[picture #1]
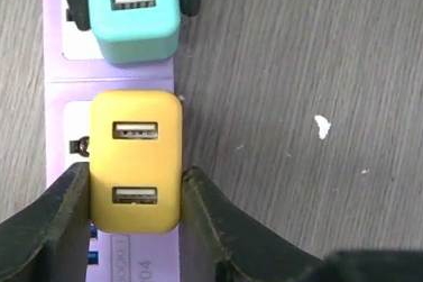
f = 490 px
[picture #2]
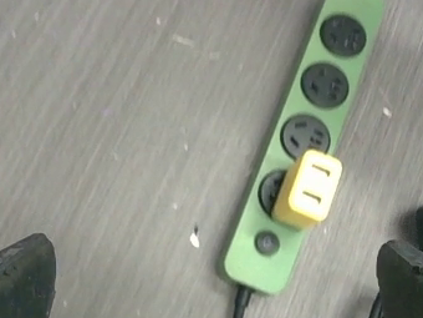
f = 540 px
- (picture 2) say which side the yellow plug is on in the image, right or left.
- Right.
